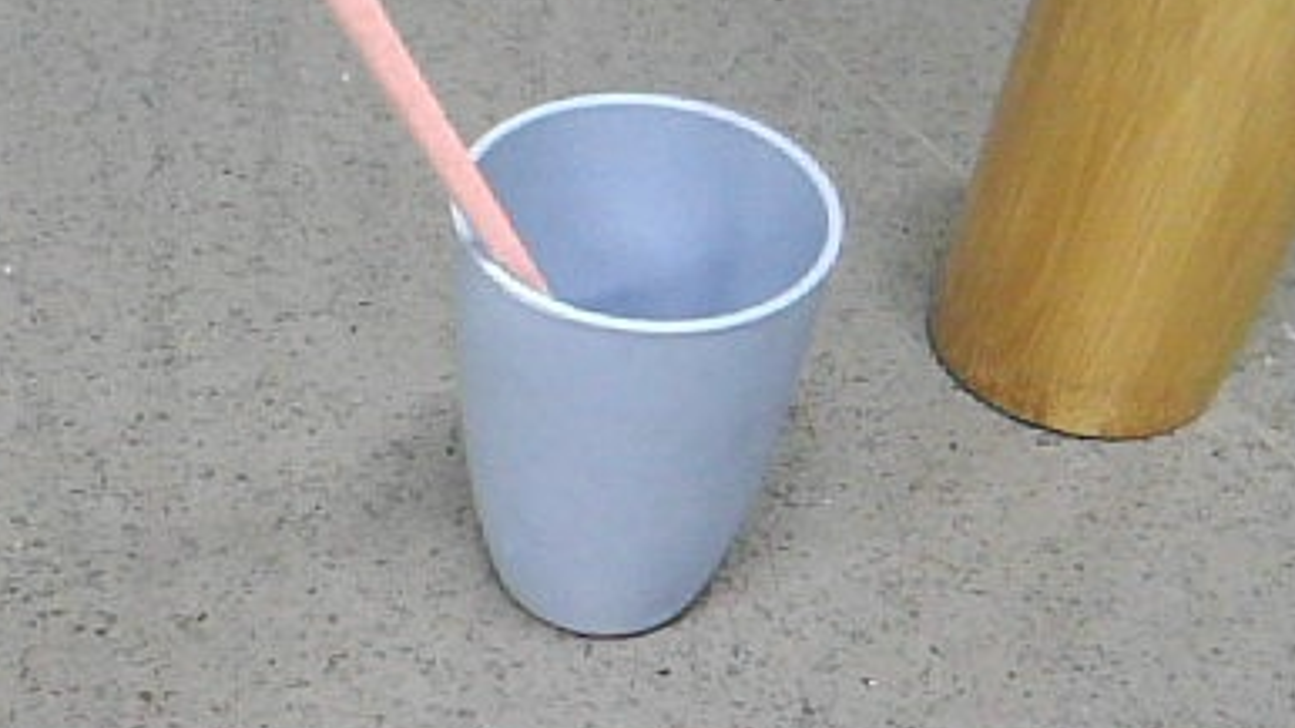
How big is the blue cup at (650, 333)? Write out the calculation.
Physical size ~ 11.9 cm
Edge pixels: (650, 95), (650, 629)
Apparent size = 629 - 95 = 534 px
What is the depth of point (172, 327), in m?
0.459
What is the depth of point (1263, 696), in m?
0.390
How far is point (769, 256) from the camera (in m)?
0.352
